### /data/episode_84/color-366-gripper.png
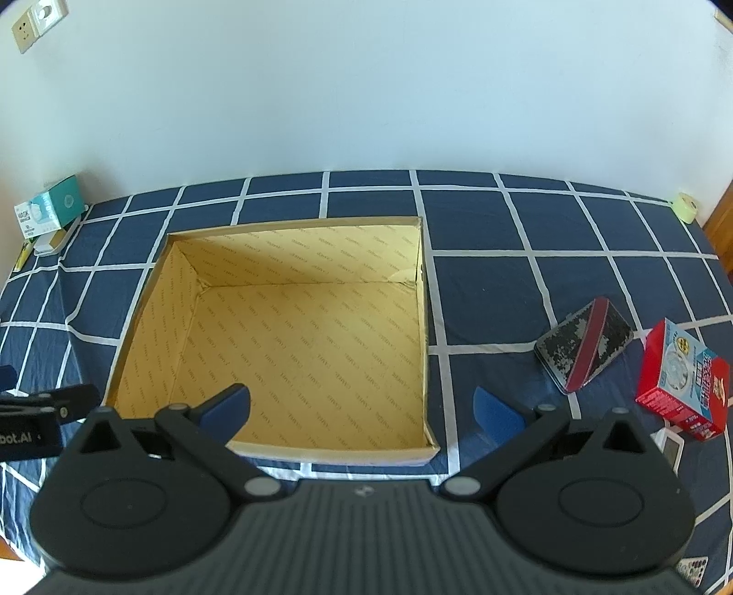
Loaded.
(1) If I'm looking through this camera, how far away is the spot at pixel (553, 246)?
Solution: Around 45.8 cm
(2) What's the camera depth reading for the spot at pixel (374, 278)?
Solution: Around 43.7 cm
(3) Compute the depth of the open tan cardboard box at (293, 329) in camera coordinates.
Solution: Around 40.7 cm
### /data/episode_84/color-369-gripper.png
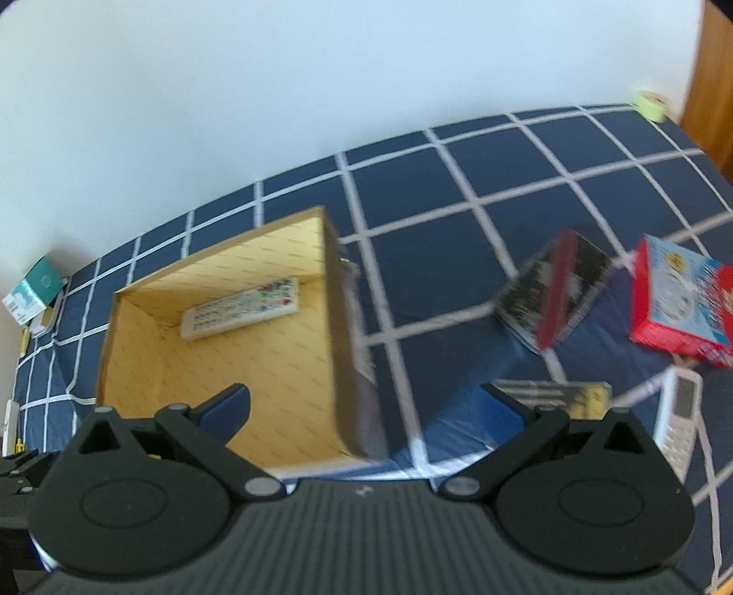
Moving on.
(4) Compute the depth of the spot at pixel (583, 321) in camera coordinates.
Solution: Around 30.7 cm
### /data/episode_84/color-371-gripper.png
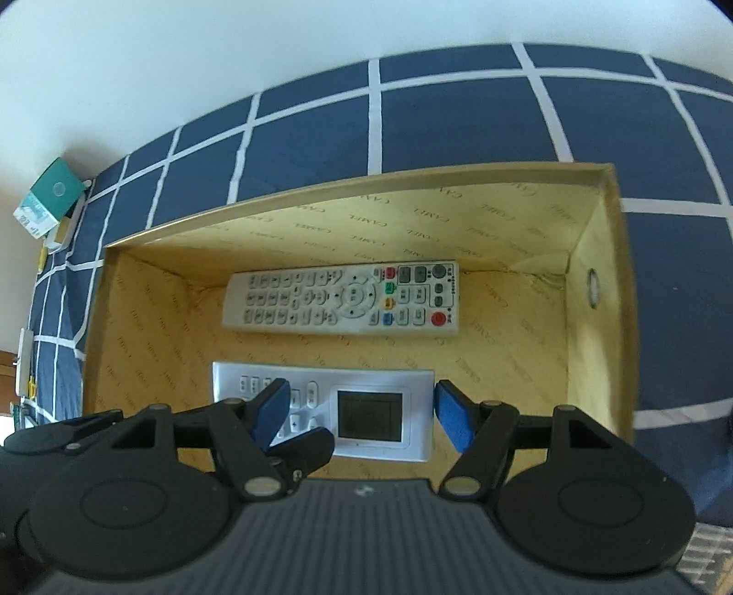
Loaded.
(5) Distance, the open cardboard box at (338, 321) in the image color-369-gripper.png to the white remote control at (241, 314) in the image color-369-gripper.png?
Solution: Around 17.7 cm
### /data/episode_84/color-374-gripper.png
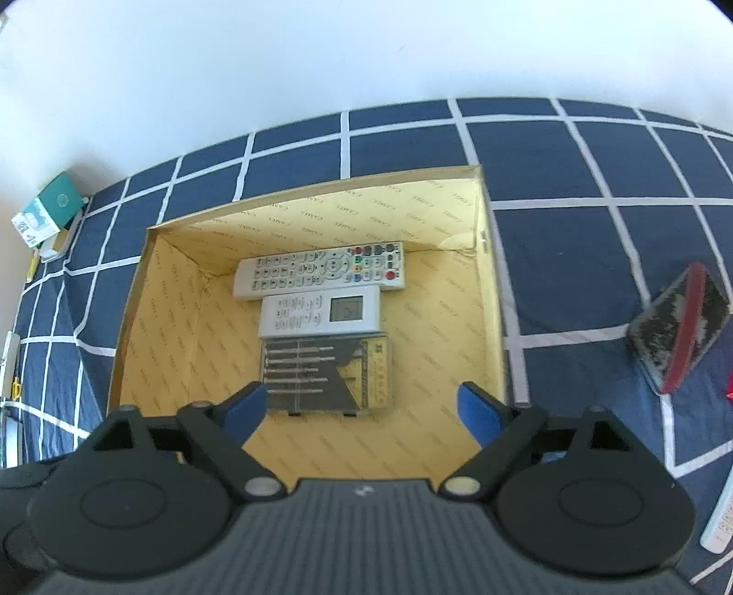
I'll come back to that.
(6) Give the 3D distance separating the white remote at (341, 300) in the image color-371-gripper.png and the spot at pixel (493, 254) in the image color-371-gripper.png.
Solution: Around 9.8 cm
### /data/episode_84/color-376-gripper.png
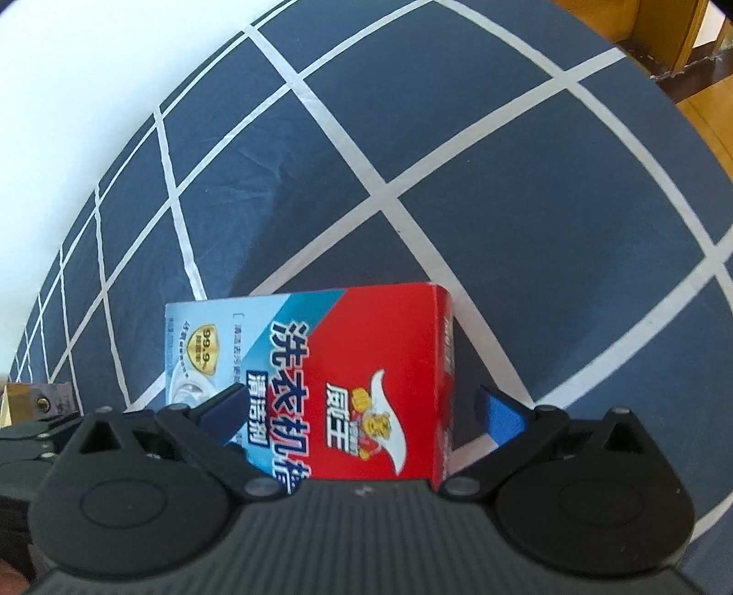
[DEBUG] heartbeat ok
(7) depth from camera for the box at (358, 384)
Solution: Around 12.9 cm
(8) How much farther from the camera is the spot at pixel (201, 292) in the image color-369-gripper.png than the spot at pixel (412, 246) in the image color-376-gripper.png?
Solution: 24.4 cm
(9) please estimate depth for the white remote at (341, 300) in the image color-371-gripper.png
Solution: Around 21.6 cm
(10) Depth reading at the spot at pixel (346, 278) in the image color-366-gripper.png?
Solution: Around 43.9 cm
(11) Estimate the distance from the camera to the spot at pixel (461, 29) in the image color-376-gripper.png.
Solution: Around 16.7 cm
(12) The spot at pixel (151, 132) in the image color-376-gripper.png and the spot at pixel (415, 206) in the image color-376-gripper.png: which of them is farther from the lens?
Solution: The spot at pixel (151, 132) in the image color-376-gripper.png
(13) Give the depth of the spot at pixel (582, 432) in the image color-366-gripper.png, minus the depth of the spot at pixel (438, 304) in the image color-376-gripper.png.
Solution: -5.9 cm
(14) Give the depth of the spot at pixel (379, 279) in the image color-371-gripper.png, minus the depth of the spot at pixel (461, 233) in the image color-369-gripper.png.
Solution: -18.9 cm
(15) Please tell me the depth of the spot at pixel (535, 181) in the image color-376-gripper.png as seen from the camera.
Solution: Around 14.5 cm
